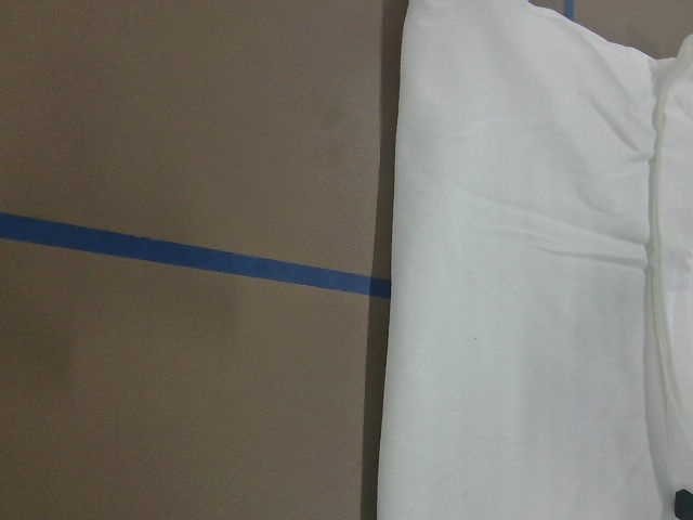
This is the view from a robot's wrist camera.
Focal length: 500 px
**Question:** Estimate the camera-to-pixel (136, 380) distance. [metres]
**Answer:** 0.209

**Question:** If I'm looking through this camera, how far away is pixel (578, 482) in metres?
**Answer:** 0.308

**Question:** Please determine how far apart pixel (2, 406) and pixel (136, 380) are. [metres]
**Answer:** 0.047

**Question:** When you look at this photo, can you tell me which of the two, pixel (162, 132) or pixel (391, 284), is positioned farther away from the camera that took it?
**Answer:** pixel (391, 284)

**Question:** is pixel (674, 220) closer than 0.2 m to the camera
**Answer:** no

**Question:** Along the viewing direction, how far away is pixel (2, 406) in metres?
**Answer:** 0.189

